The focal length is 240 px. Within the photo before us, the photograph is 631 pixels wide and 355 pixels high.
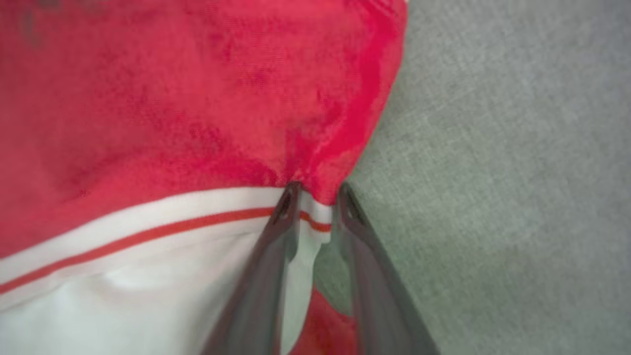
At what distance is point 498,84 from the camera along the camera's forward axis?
0.085 metres

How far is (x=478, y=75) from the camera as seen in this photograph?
0.276ft

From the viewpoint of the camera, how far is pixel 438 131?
0.087 meters

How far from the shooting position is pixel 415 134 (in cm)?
8.6

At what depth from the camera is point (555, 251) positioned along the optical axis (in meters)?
0.101

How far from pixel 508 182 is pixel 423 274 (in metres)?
0.050

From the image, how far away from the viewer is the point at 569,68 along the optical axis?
87 millimetres

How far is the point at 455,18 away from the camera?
0.080m

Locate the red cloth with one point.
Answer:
(173, 98)

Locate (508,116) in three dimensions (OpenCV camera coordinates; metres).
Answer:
(0.073, -0.022, 0.088)

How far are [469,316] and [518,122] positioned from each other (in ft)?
0.280

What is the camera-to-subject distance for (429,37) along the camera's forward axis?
0.266 ft

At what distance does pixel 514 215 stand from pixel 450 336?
0.061 meters

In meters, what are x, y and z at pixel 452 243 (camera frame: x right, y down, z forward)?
(0.056, 0.028, 0.095)

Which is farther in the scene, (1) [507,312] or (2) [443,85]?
(1) [507,312]

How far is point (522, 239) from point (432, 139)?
0.061 meters
